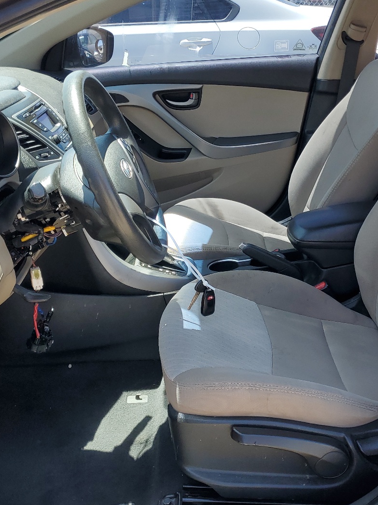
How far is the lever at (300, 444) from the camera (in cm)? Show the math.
Opposite edges: (233, 427), (343, 472)
Physical span: about 20.3 cm
Apparent span = sqrt((343 - 233)^2 + (472 - 427)^2) = 119 px
Focal length: about 580 px
Distance = focal length * physical span / apparent span = 580 * 20.3 / 119 = 98.9 cm
